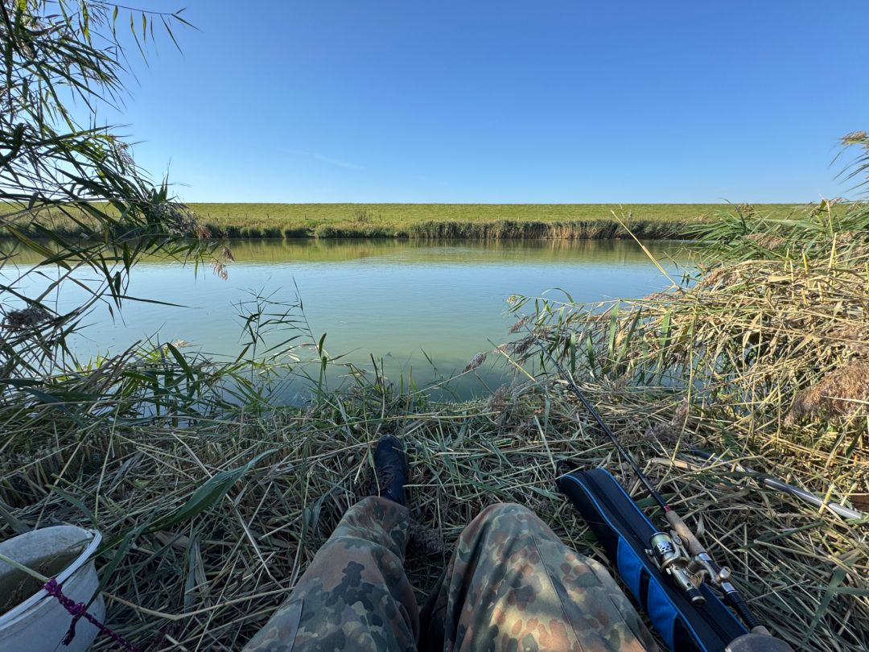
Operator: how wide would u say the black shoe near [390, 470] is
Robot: Something like 0.11 metres.
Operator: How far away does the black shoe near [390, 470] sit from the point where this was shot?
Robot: Roughly 1.30 metres from the viewpoint.
